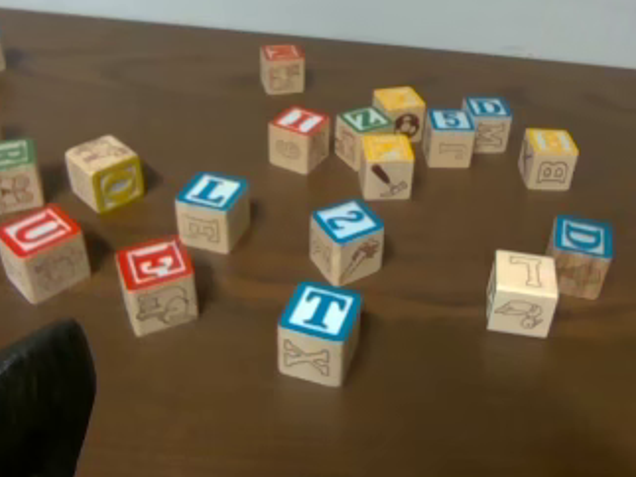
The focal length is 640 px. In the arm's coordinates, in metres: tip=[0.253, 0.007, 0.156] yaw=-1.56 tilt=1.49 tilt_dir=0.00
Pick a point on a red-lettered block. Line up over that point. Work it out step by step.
Red-lettered block: pixel (154, 265)
Going straight down, the gripper lands: below the picture
Gap right in the picture ≈ -0.110 m
Gap up in the picture ≈ 0.166 m
Picture right, in the arm's axes = (cos(yaw), sin(yaw)) = (cos(-1.56), sin(-1.56)) = (0.011, -1.000)
Picture up, in the arm's axes = (-sin(yaw), cos(yaw)) = (1.000, 0.011)
Move = gap right · picture right + gap up · picture up = -0.110 · (0.011, -1.000) + 0.166 · (1.000, 0.011) = (0.165, 0.112) m
Target = tip + move = (0.253, 0.007) + (0.165, 0.112) = (0.418, 0.119) m
Distance to move = √(0.165² + 0.112²) = 0.199 m
Lined up already (within 0.02 m)? 0.199 ≥ 0.02, so no
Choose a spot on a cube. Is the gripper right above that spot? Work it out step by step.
Cube: pixel (318, 334)
Going straight down, the gripper lands: below the picture
Gap right in the picture ≈ -0.030 m
Gap up in the picture ≈ 0.132 m
Picture right, in the arm's axes = (cos(yaw), sin(yaw)) = (cos(-1.56), sin(-1.56)) = (0.011, -1.000)
Picture up, in the arm's axes = (-sin(yaw), cos(yaw)) = (1.000, 0.011)
Move = gap right · picture right + gap up · picture up = -0.030 · (0.011, -1.000) + 0.132 · (1.000, 0.011) = (0.132, 0.031) m
Target = tip + move = (0.253, 0.007) + (0.132, 0.031) = (0.385, 0.038) m
Distance to move = √(0.132² + 0.031²) = 0.136 m
Lined up (within 0.02 m)? 0.136 ≥ 0.02, so no
